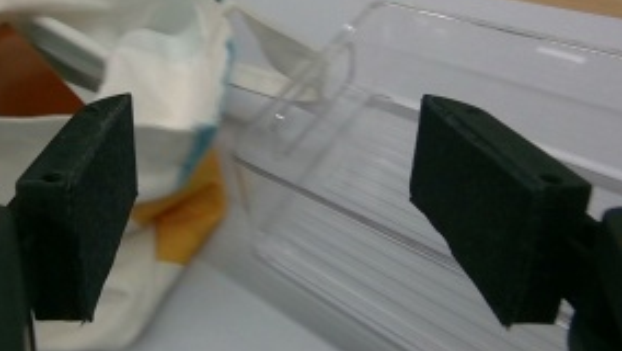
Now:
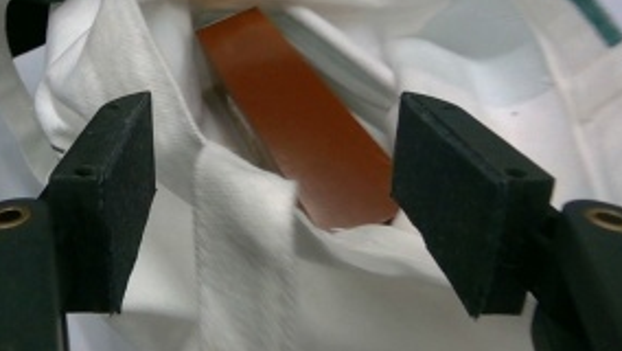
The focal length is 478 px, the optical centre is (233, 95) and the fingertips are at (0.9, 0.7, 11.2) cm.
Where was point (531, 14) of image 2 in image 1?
out of view
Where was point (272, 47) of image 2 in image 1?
[24, 53]
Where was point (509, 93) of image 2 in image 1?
[187, 51]
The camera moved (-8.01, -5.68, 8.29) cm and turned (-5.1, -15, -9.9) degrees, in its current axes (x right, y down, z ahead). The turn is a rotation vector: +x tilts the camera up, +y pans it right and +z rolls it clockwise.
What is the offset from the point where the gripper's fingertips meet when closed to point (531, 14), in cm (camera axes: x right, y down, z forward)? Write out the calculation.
Same point in image 1: out of view, so can't triangulate
Estimated depth ≈ 24.9 cm
Right of the camera ≈ 15.7 cm
Down from the camera ≈ -4.3 cm
Offset = (right, down, depth) - fingertips = (15.7, -4.3, 24.9) - (0.9, 0.7, 11.2) = (14.8, -5.0, 13.7) cm
Is that point where the fingertips would close? no
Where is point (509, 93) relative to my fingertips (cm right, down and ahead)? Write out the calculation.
Same point in image 1: (187, 51)
Lens distortion: small
Without the rotation = (187, 51) rotated by (5.1, 15, 9.9) degrees = (325, 10)
Parallax in x = 325 - 509 = -184 px
Pixels from centre = 325 - 233 = 92 px
Depth = (focal length · move right - pixels from centre · move ahead) / parallax = (478 · (-8.01) - 92 · 8.29) / (-184) = (-3828.78 - 762.68) / (-184) = -4591.46 / (-184) = 25.0 cm
Right of the camera = (x - centre x) · depth / focal length = (509 - 233) · 25.0 / 478 = 14.4 cm
Down from the camera = (y - centre y) · depth / focal length = (93 - 95) · 25.0 / 478 = -0.1 cm
Offset = (right, down, depth) - fingertips = (14.4, -0.1, 25.0) - (0.9, 0.7, 11.2) = (13.5, -0.8, 13.8) cm
Is that point where the fingertips would close? no
